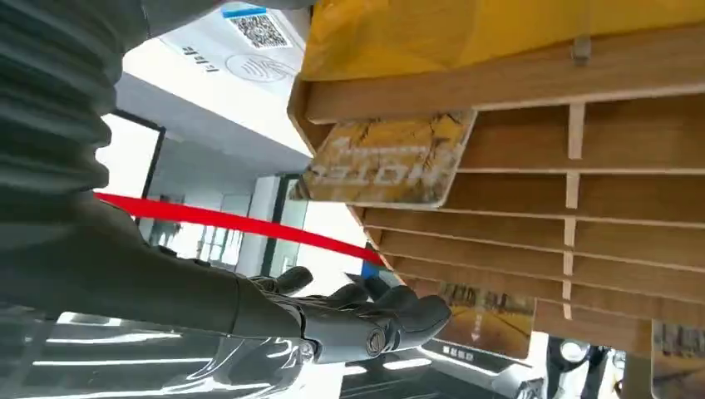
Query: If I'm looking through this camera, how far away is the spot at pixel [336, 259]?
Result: ~3.92 metres.
